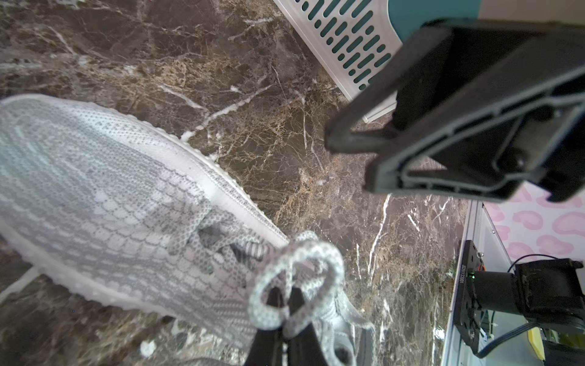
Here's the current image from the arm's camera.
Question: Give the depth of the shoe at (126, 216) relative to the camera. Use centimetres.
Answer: 10 cm

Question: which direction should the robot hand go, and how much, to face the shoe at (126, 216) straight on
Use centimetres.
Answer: 8 cm left, 3 cm up

